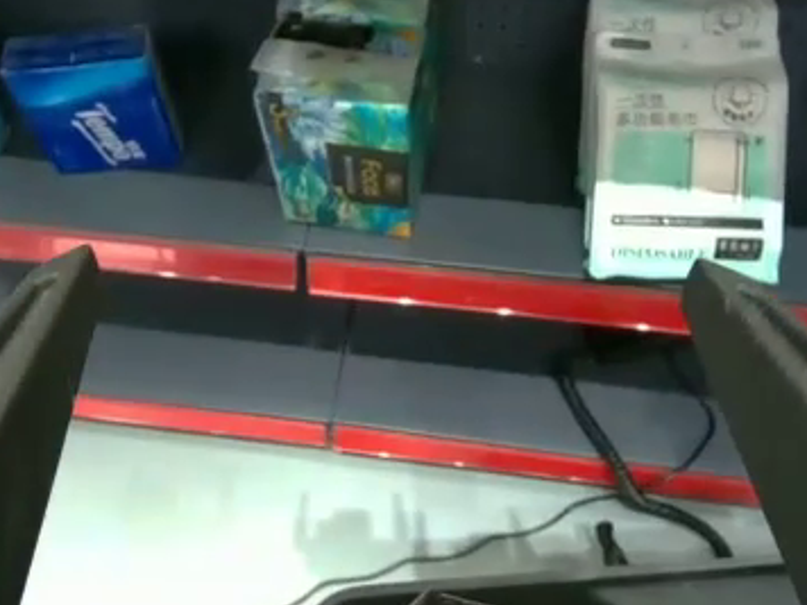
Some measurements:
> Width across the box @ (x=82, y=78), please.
14.5 centimetres
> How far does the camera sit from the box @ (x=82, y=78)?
71.1 centimetres
